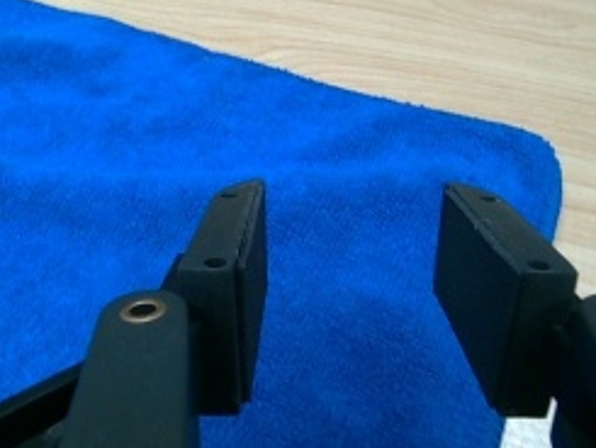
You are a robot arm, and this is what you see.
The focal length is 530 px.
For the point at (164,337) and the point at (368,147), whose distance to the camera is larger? the point at (368,147)
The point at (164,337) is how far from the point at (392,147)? approximately 145 mm
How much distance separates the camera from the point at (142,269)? approximately 161 mm
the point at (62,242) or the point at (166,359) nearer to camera the point at (166,359)
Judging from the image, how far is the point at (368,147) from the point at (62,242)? approximately 109 mm
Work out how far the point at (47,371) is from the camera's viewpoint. approximately 141 mm
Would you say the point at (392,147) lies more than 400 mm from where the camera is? no
